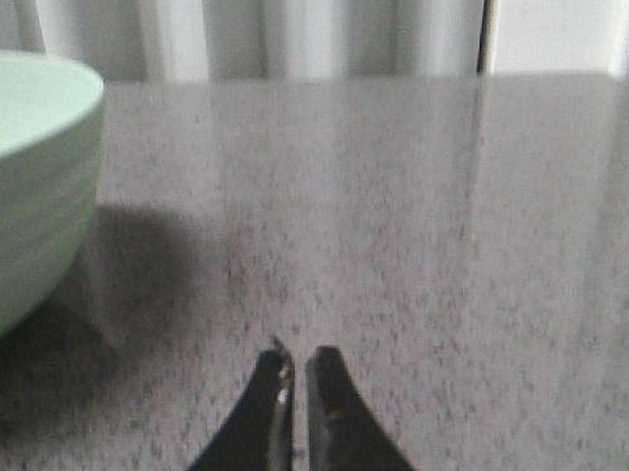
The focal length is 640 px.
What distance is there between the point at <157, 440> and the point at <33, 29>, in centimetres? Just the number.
57.7

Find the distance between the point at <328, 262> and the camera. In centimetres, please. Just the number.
31.5

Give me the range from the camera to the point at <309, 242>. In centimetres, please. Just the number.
33.3

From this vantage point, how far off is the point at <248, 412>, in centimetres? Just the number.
9.1

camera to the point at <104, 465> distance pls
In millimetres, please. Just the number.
203

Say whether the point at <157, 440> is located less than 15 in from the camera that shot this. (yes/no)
yes

